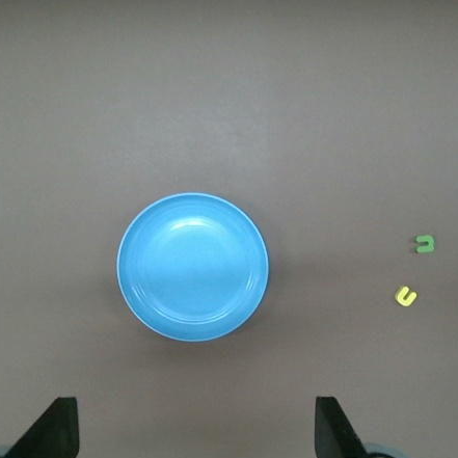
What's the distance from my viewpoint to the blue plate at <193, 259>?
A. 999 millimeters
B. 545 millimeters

B. 545 millimeters

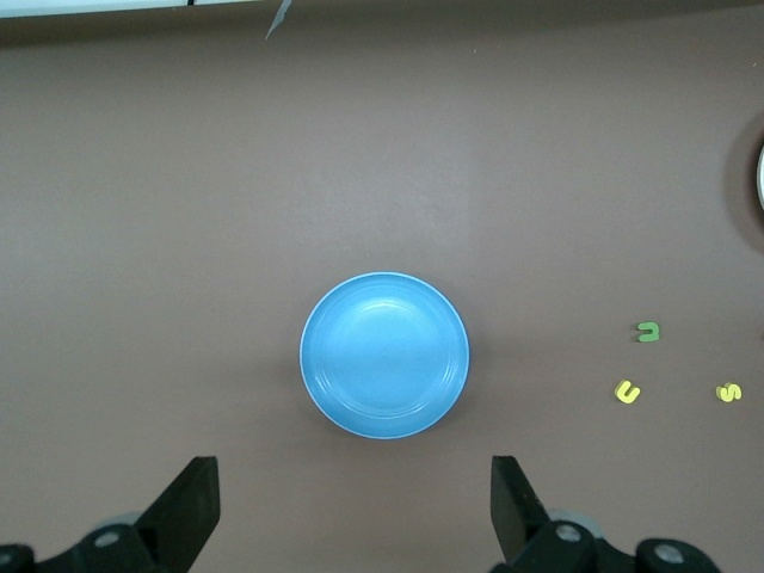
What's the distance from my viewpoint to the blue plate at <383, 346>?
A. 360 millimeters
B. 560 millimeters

B. 560 millimeters

